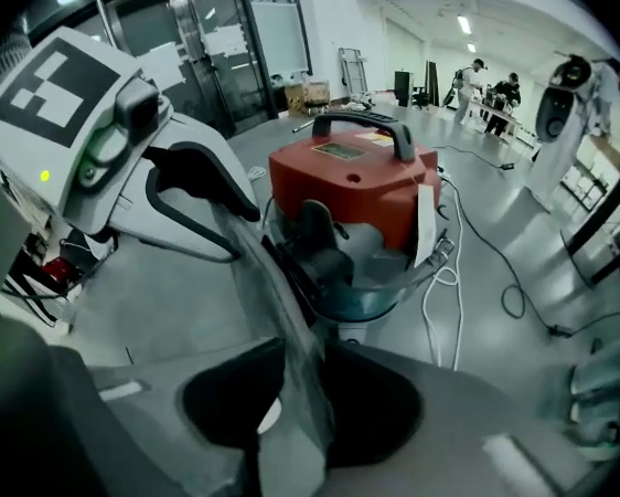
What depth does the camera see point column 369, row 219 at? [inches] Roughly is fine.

Its depth is about 6 in.

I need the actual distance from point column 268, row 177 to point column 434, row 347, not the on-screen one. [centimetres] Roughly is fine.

About 117 cm apart.

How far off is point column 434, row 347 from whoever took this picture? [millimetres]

378 mm.

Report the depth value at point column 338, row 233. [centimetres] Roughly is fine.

Maybe 15 cm.

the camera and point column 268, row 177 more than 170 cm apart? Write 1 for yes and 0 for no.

0

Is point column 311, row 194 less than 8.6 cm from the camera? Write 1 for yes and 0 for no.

0

